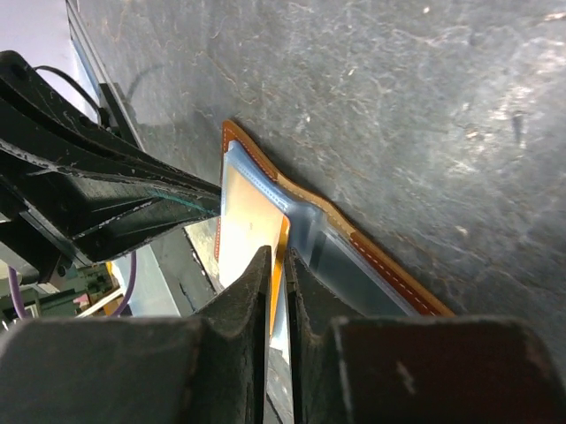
* **camera depth of the point at <416, 313>:** 4.4 inches
* **the point at <470, 156> camera range:** 3.5 inches
* **Euclidean distance the point at <416, 313> to the point at <383, 41>:** 3.3 inches
* **range to the point at <57, 141>:** 6.1 inches
